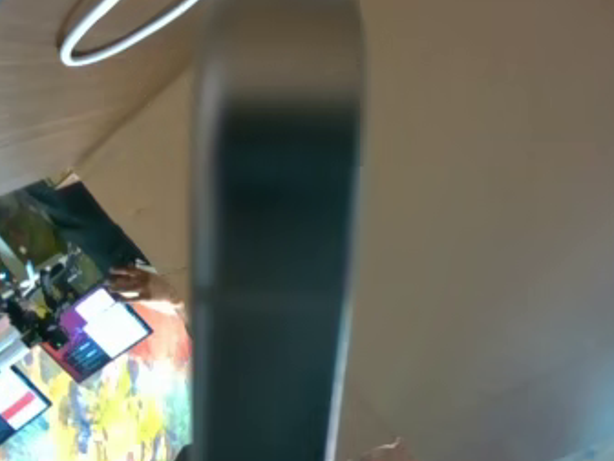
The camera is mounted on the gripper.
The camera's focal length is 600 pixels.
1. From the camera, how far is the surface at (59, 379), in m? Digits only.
2.847
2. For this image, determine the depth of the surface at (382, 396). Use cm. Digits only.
93.8
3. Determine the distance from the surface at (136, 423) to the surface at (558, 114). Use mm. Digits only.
2652
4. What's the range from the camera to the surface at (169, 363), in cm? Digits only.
273.6
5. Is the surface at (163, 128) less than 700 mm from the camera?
No.
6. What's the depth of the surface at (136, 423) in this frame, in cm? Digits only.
286.9
